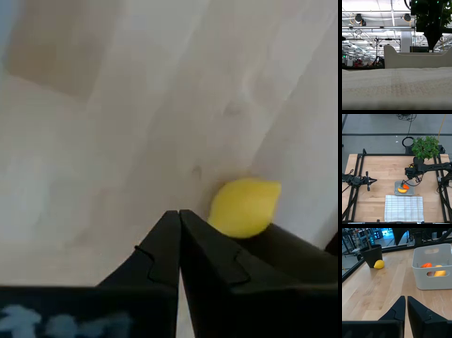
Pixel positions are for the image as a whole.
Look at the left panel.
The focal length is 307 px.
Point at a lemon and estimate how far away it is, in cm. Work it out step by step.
Location: (245, 207)
Edges: (213, 197), (273, 214)
Span in the image = sqrt((273 - 213)^2 + (214 - 197)^2) = 62 px
Real span ≈ 4.5 cm
Depth = focal length * real span / span in the image = 307 * 4.5 / 62 = 22.3 cm
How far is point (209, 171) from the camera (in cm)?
23.5
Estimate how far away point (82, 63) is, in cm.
17.3
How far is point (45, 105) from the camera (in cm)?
17.6
